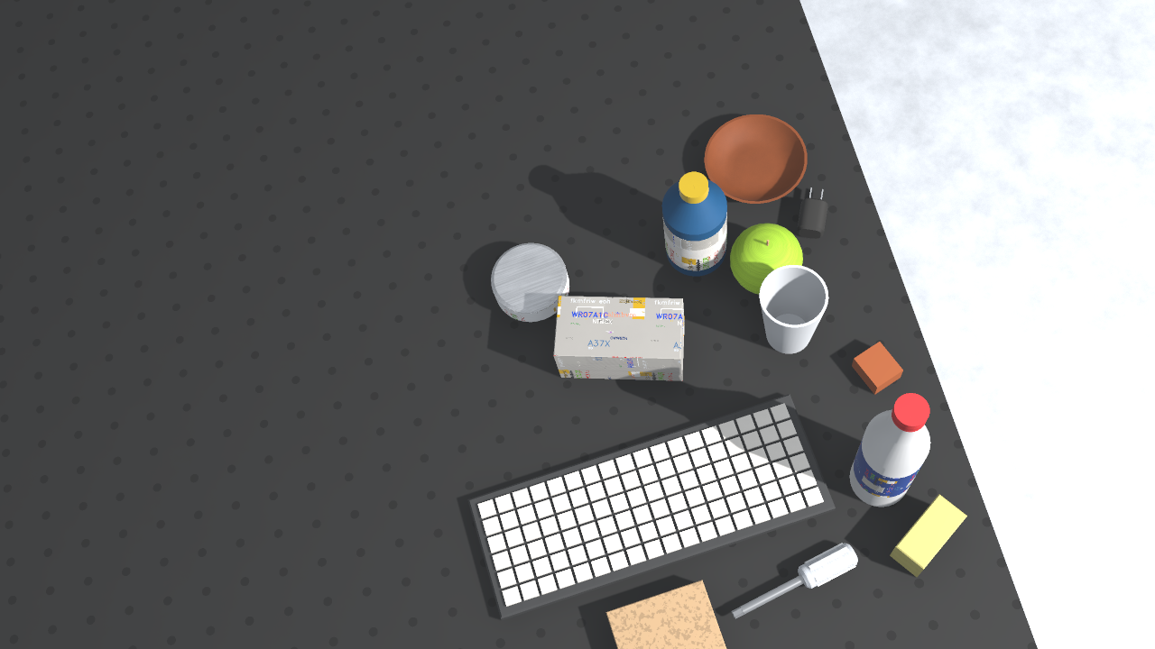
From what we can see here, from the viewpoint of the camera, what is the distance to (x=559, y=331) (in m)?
1.28

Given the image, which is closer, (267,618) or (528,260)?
(267,618)

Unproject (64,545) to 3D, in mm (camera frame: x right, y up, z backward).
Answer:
(-557, -241, -1329)

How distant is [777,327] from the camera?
124.2 cm

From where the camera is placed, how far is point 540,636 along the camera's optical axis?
123.9 centimetres

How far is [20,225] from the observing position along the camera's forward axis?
1489 mm

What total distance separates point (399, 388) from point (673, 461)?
12.46 inches

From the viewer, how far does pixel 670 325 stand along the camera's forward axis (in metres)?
1.27

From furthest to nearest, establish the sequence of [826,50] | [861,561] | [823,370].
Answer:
1. [826,50]
2. [823,370]
3. [861,561]

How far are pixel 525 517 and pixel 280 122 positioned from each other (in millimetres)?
596

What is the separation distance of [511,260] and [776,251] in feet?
0.96

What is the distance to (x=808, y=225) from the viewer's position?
4.422 ft

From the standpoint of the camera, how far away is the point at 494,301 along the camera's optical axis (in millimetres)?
1384

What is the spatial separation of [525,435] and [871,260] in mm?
428

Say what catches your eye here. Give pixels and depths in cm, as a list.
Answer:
- bowl (755, 159): 141.1 cm
- block (928, 535): 119.0 cm

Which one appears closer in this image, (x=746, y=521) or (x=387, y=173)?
(x=746, y=521)

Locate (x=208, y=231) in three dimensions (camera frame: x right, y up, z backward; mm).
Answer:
(-439, 111, -1458)

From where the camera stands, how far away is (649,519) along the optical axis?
49.39 inches
